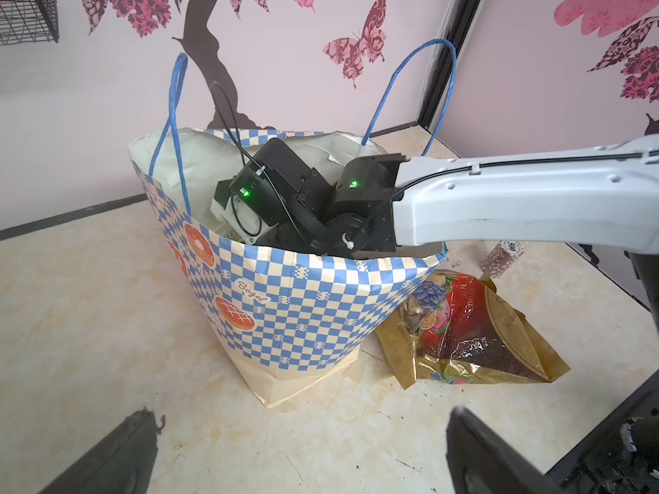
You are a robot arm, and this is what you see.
* **gap fingertips the blue-and-white checked paper bag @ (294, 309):** 17.2 cm
